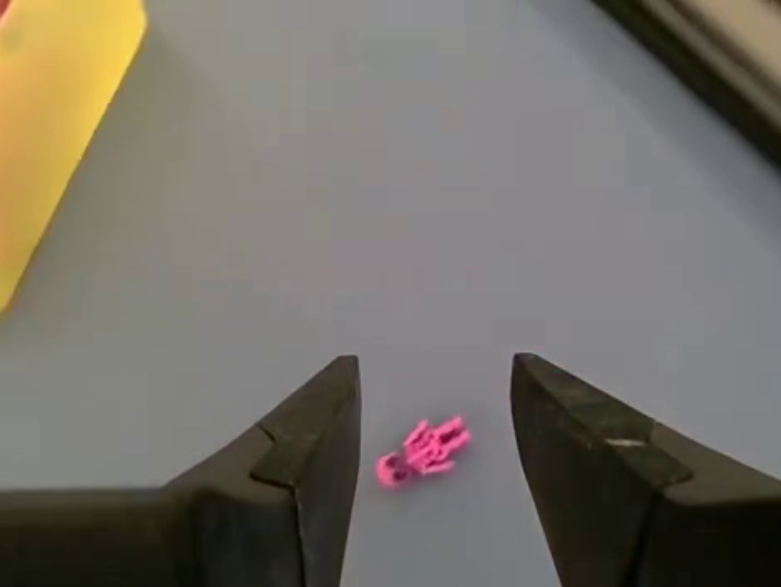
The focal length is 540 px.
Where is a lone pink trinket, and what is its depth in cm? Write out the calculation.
Position in the image: (421, 449)
Endpoints: (376, 463), (471, 434)
Size in the image = √((471 − 376)² + (463 − 434)²) = 99 px
Physical size ≈ 3.5 cm
Depth = focal length × physical size ÷ size in the image = 540 × 3.5 ÷ 99 = 19.1 cm
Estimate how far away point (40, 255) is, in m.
0.22
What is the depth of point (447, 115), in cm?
24.1
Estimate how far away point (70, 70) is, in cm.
20.4
